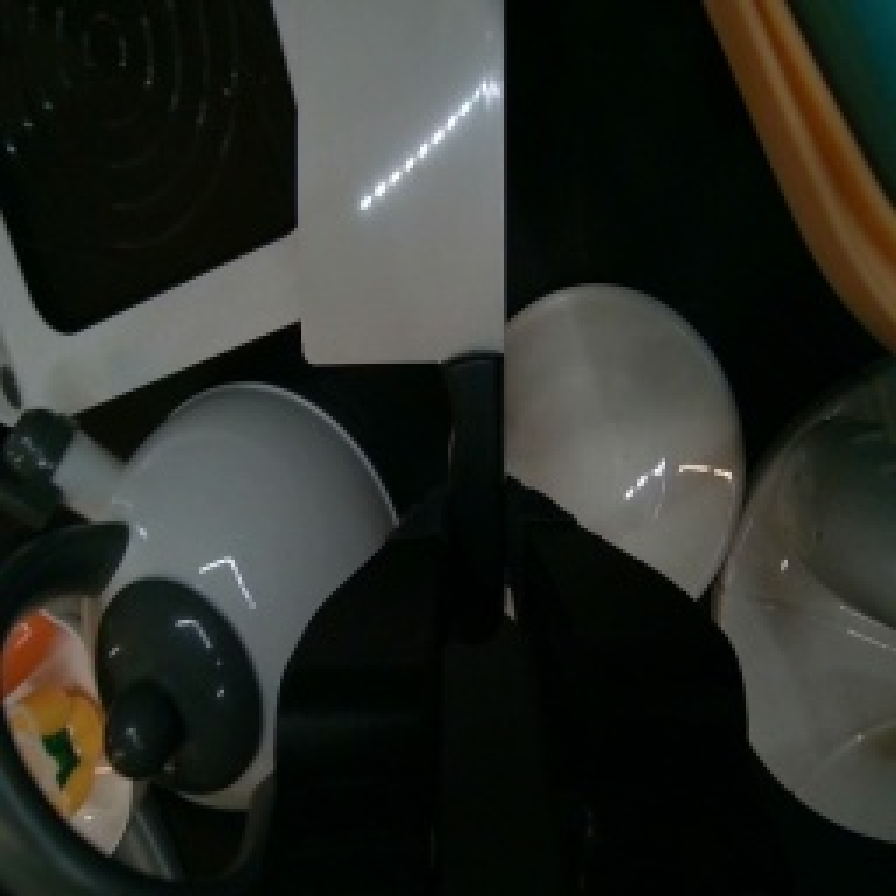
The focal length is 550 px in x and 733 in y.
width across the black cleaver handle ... 1.3 cm
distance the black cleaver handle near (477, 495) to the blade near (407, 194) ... 5.1 cm
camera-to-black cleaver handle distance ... 12.3 cm
